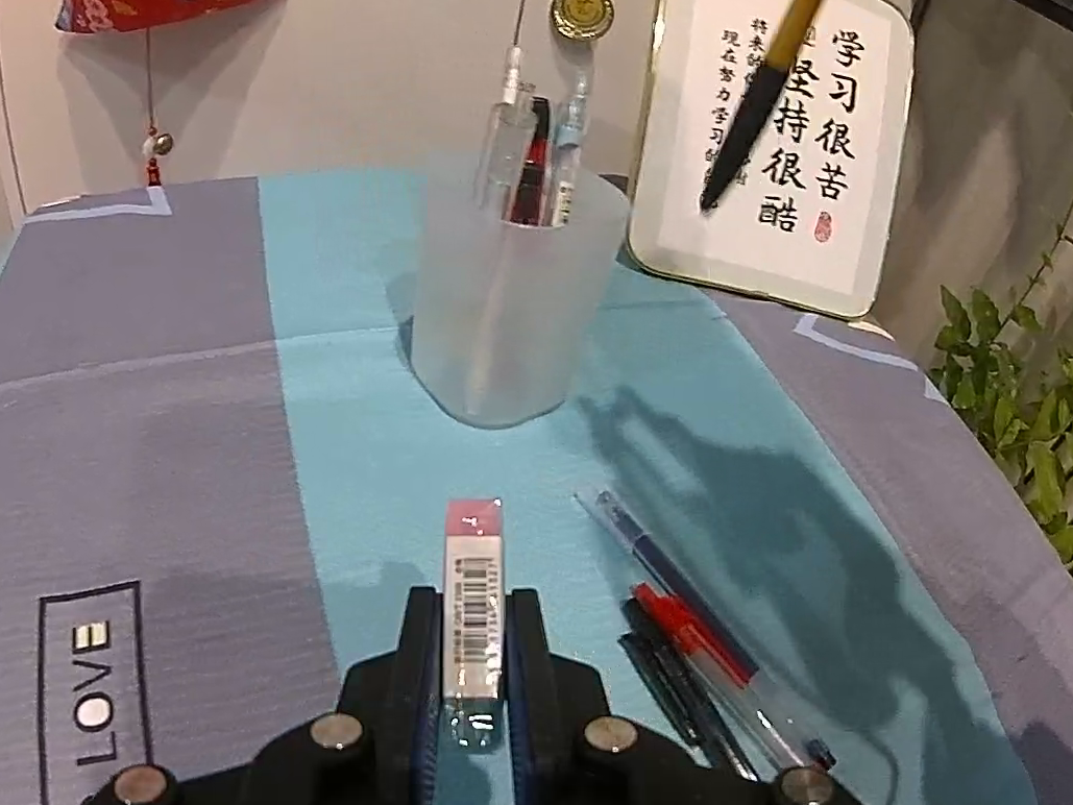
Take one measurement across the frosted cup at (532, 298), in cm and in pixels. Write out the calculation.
Actual size ≈ 6.9 cm
Edge pixels: (417, 288), (597, 304)
Size in the image = sqrt((597 - 417)^2 + (304 - 288)^2) = 181 px
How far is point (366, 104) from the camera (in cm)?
56.7
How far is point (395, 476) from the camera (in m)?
0.242
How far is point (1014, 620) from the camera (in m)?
0.230
